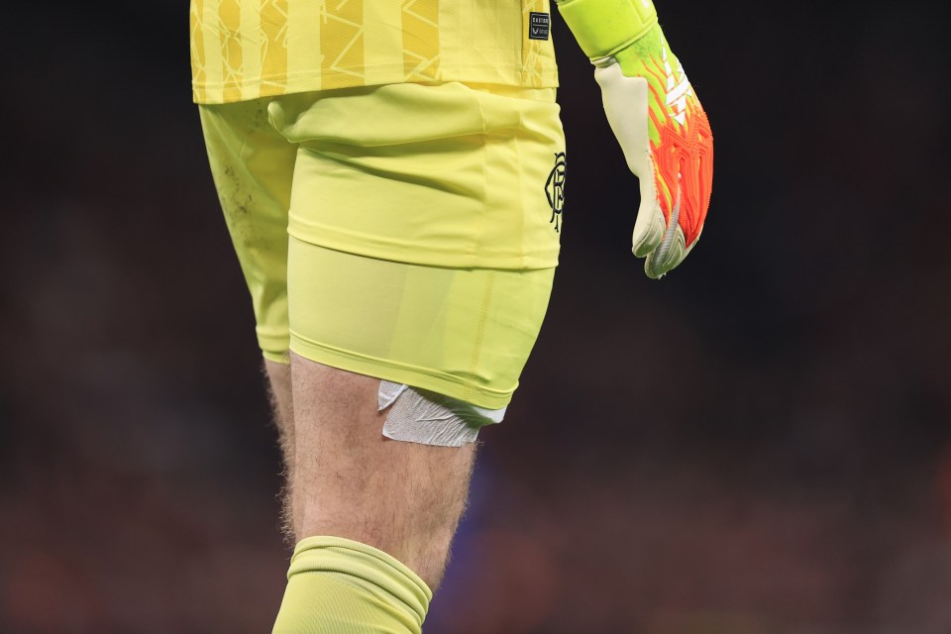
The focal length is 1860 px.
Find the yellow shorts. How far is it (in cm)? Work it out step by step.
Position in the image: (395, 226)
Endpoints: (208, 155), (550, 282)
Size in the image = √((550 - 208)² + (282 - 155)²) = 365 px
True size ≈ 30.8 cm
Depth = focal length × true size / size in the image = 1860 × 30.8 / 365 = 157.0 cm
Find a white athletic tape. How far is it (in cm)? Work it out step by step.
Position in the image: (431, 416)
Endpoints: (376, 406), (501, 421)
Size in the image = √((501 - 376)² + (421 - 406)²) = 126 px
True size ≈ 10.7 cm
Depth = focal length × true size / size in the image = 1860 × 10.7 / 126 = 158.0 cm
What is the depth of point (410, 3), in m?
1.55
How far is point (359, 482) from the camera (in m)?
1.57
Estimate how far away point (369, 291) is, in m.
1.55
